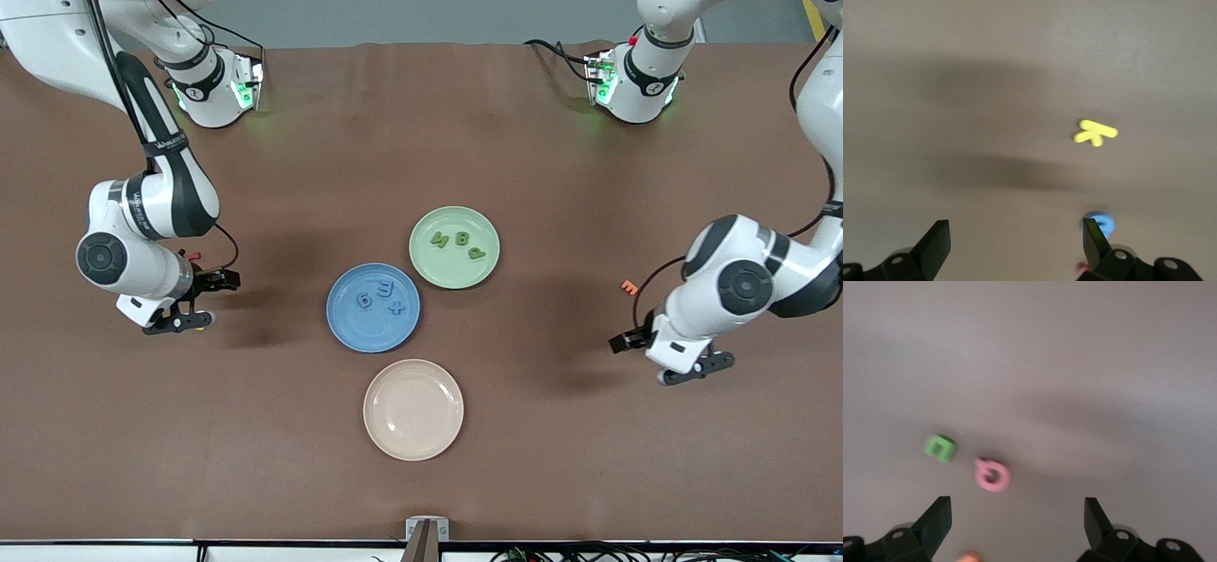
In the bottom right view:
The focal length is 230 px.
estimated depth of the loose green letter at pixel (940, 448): 23.7 cm
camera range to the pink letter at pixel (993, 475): 24.2 cm
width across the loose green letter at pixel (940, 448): 2.9 cm
